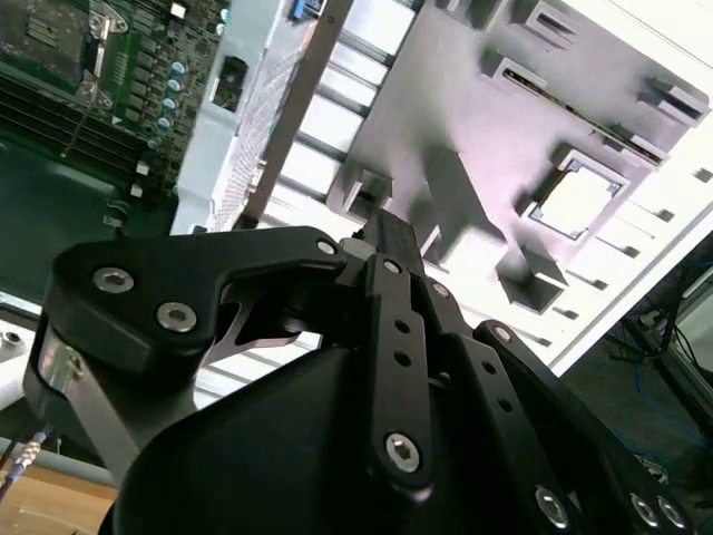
Camera distance of the cpu @ (578, 201) (centimeters)? Tell me briefly.
Answer: Estimated at 34.2 cm.
i need the depth for the spot at (469, 266)
(in centimeters) Tell me briefly.
Answer: 23.3 cm, roughly.
I want to know how far the spot at (680, 412) is from the camera. (in centimeters) Tell me briefly.
Answer: 168.7 cm or so.
Report the depth value at the spot at (612, 224). (in centimeters) Tell me briefly.
Answer: 37.5 cm from the camera.
Estimate how far from the lens the spot at (576, 109) is. (in centimeters) Tell me briefly.
Answer: 32.1 cm from the camera.
Quick one: depth of the spot at (631, 447) (centimeters)? Tell me briefly.
Answer: Roughly 180.3 cm from the viewpoint.
camera to the spot at (213, 168) distance pls
(in centimeters) Tell me briefly.
Answer: Around 18.4 cm.
Not the pixel distance, the real one: how far is the spot at (576, 109) from the cpu @ (578, 201) (centimeters)? Tell me briefly.
Answer: Around 6.8 cm, point to point.
